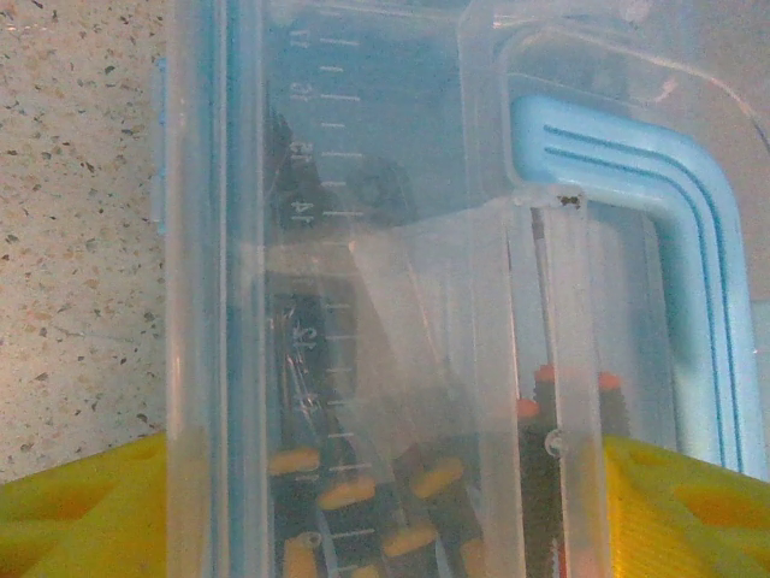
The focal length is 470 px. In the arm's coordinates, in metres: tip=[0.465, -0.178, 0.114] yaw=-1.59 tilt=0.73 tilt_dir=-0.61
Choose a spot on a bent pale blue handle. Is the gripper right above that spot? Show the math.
Bent pale blue handle: pixel (634, 165)
Where the gripper would land: (277, 401)
Gap right in the image ≈ 0.045 m
Gap up in the image ≈ 0.060 m
Image right, in the arm's axes = (cos(yaw), sin(yaw)) = (cos(-1.59), sin(-1.59)) = (-0.019, -1.000)
Image up, in the arm's axes = (-sin(yaw), cos(yaw)) = (1.000, -0.019)
Move = gap right × image right + gap up × image up = 0.045 × (-0.019, -1.000) + 0.060 × (1.000, -0.019) = (0.059, -0.046) m
Target = tip + move = (0.465, -0.178) + (0.059, -0.046) = (0.524, -0.224) m
Distance to move = √(0.059² + (-0.046)²) = 0.075 m
Lined up (within 0.02 m)? 0.075 ≥ 0.02, so no
